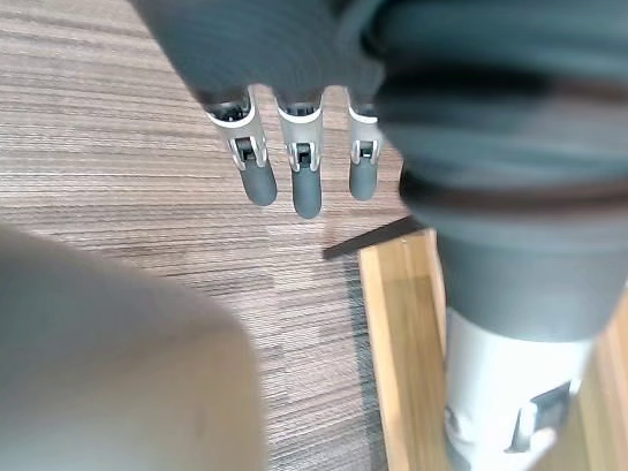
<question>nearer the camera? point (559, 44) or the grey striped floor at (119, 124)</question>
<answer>Point (559, 44).</answer>
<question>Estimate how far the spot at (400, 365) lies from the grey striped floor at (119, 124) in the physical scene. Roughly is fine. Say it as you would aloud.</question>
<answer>Fifty-seven centimetres.</answer>
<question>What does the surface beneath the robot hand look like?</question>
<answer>Greyish-brown with fine streaks</answer>
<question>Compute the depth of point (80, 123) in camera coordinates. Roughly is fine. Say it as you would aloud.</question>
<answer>Fifty-three centimetres.</answer>
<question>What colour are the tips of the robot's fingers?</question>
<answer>The fingertips are dark grey.</answer>
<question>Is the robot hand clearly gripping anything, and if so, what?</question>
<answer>No, nothing is clearly gripped</answer>
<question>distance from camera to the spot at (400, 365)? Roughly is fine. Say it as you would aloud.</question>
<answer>Fifty-four centimetres.</answer>
